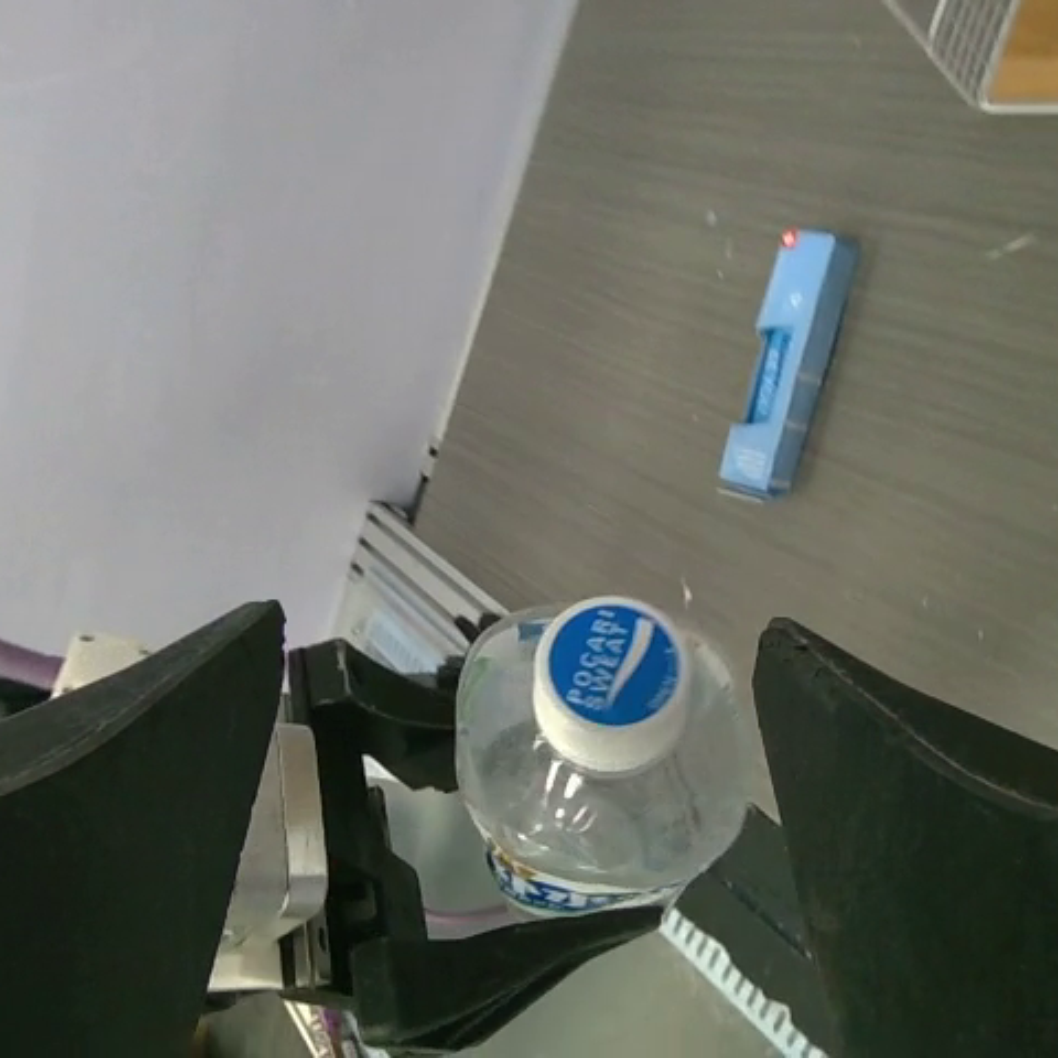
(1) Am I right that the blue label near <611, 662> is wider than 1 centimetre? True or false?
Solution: true
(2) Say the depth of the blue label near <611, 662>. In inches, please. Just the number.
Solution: 7
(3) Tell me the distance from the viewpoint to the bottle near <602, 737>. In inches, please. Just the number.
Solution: 7
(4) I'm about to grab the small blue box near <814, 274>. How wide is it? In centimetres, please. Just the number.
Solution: 4
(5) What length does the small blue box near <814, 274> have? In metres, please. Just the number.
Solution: 0.17
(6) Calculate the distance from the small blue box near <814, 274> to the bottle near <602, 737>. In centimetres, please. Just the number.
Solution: 43
